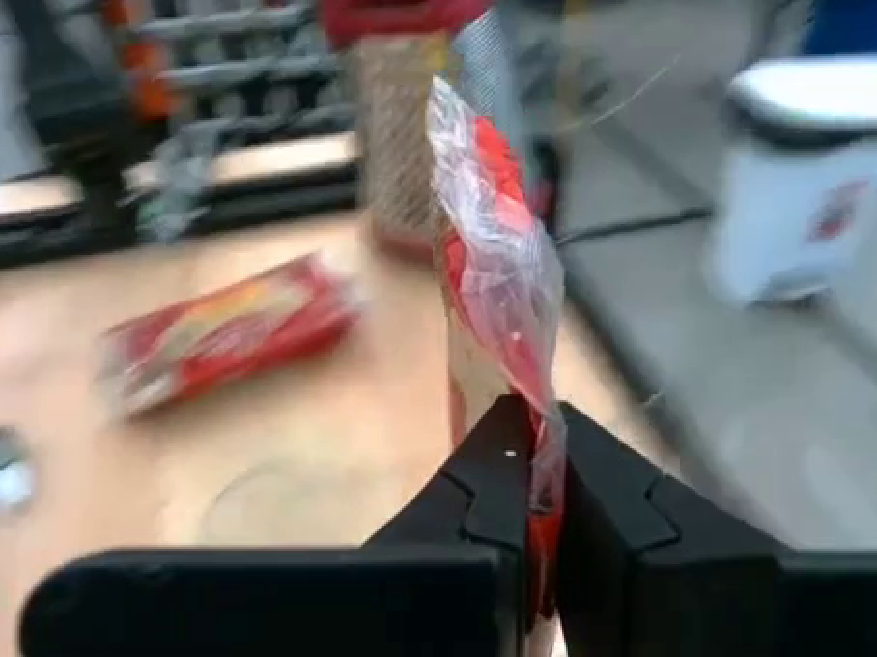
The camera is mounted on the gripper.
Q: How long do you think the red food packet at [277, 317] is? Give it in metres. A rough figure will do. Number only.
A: 0.19
